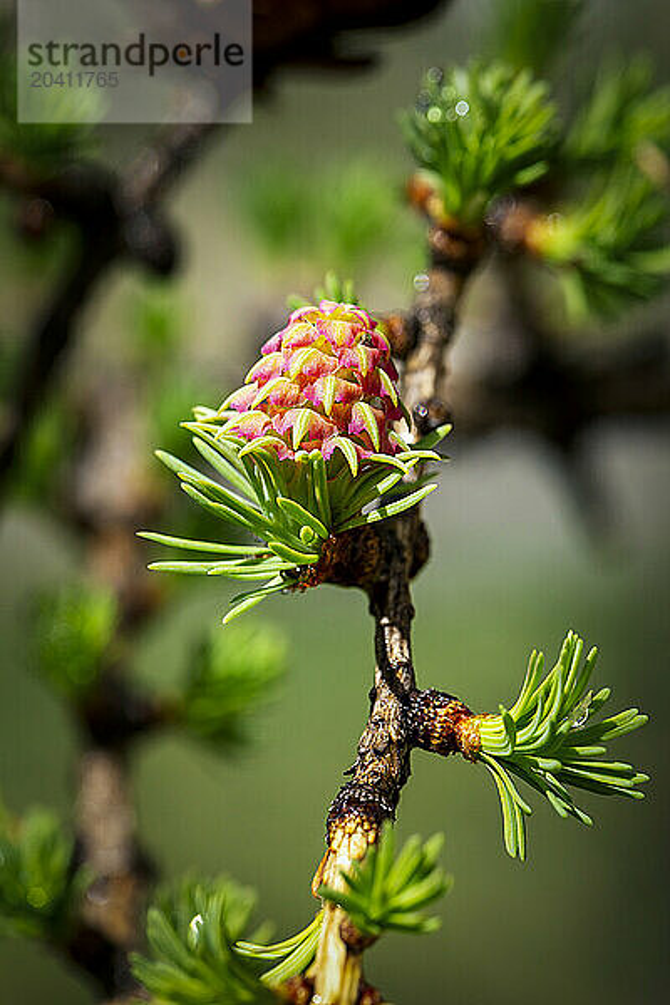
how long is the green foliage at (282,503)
0.8 in.
